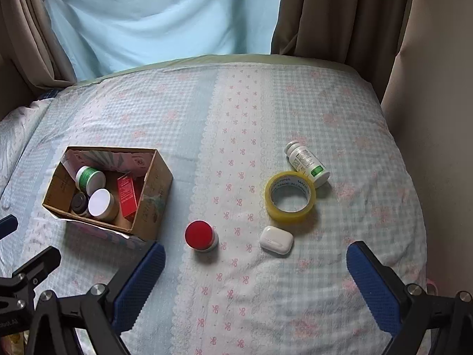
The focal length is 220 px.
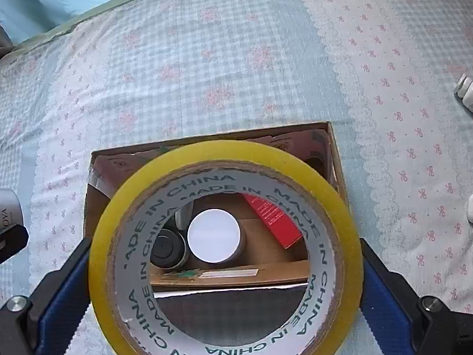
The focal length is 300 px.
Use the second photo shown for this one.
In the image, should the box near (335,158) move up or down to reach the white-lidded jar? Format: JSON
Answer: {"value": "down"}
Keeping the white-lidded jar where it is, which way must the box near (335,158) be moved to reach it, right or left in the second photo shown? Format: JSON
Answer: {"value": "left"}
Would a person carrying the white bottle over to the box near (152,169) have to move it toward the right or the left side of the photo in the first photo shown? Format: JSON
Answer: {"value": "left"}
